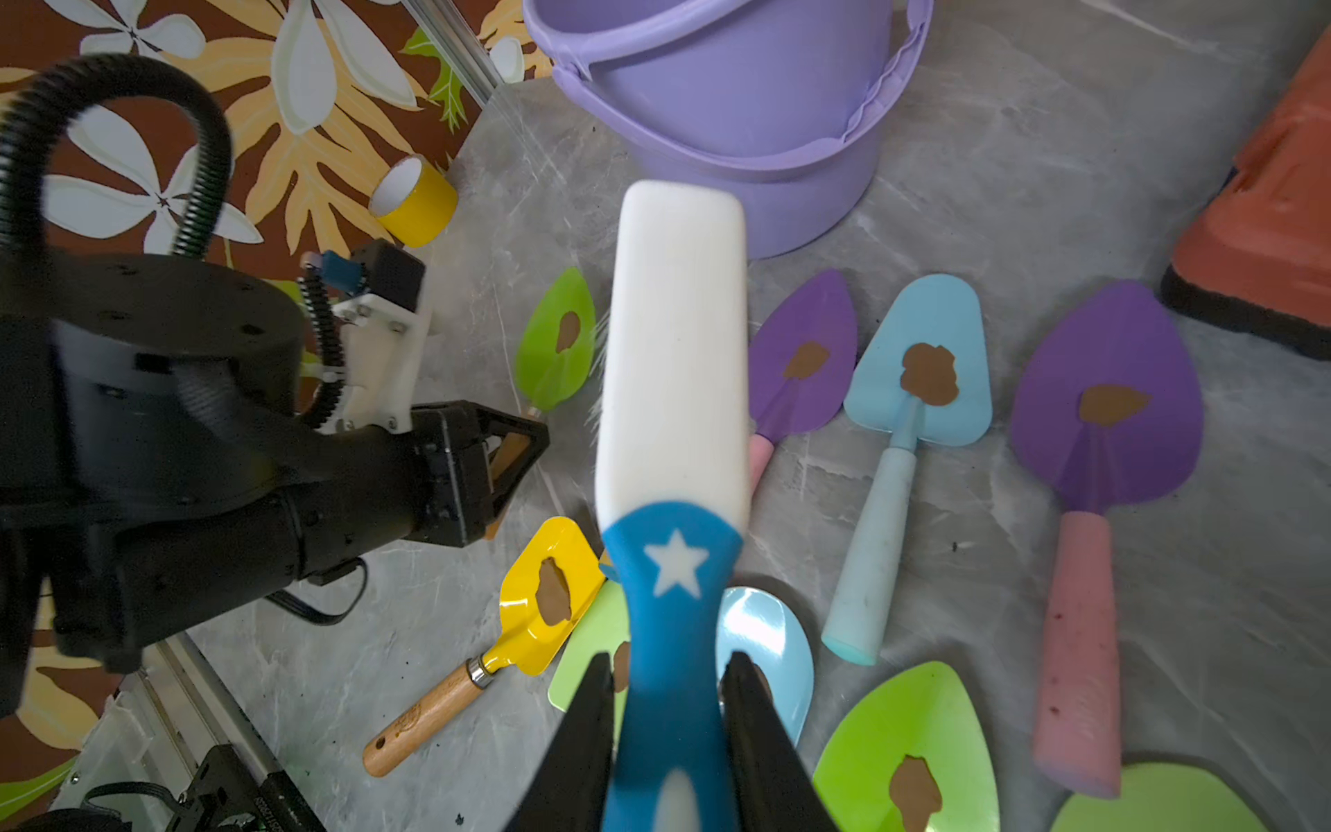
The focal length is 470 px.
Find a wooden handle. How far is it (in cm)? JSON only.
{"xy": [455, 691], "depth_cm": 30.1}
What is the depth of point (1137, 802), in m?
0.177
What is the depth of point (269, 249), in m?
0.517
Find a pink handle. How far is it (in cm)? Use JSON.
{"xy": [1079, 749], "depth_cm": 16.8}
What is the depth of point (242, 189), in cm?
48.7
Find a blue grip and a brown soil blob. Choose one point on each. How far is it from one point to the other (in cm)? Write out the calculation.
Blue grip: pixel (667, 758), depth: about 6.8 cm
Brown soil blob: pixel (931, 374), depth: about 26.5 cm
Difference across the image: about 16.7 cm
Depth difference = 26.5 - 6.8 = 19.7 cm
Straight-line distance = sqrt(difference across the image^2 + depth difference^2) = sqrt(16.7^2 + 19.7^2) = 25.8 cm
